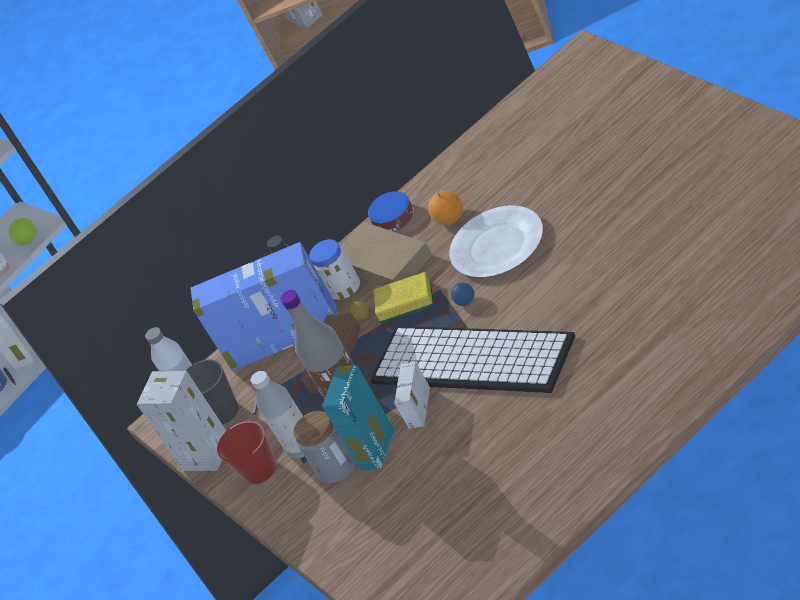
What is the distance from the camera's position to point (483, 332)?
12.032ft

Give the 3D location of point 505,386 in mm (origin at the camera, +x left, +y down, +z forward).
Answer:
(-181, 148, 3560)

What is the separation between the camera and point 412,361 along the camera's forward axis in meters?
3.68

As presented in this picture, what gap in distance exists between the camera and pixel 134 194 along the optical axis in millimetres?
4037

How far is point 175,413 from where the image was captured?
360.2 cm

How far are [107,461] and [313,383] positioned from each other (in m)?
1.54

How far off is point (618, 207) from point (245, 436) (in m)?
0.80

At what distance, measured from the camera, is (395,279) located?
383.7 cm

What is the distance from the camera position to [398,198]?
3.99 metres

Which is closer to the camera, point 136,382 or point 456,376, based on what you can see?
point 456,376

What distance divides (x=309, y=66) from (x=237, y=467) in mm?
958

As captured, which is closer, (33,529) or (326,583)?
(326,583)

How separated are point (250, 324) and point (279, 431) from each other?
11.31 inches

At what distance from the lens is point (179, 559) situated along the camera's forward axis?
15.769 ft

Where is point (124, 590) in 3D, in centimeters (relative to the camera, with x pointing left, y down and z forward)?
(63.8, 67.3, 480.4)

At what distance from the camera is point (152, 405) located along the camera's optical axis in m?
3.60

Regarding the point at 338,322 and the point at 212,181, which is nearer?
the point at 338,322
